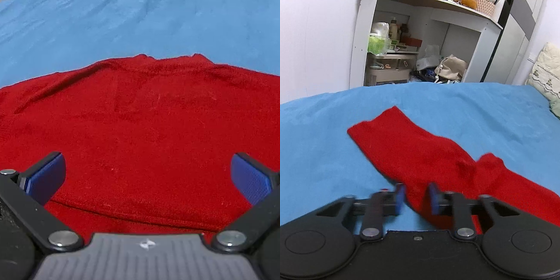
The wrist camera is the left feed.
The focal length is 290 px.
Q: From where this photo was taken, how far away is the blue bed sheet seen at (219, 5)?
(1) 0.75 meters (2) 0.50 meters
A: (2) 0.50 meters
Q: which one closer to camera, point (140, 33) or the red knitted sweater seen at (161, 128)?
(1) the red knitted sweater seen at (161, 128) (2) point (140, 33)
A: (1) the red knitted sweater seen at (161, 128)
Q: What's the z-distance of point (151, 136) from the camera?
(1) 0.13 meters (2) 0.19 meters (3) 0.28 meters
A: (3) 0.28 meters
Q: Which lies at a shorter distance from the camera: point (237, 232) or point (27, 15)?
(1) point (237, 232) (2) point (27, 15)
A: (1) point (237, 232)
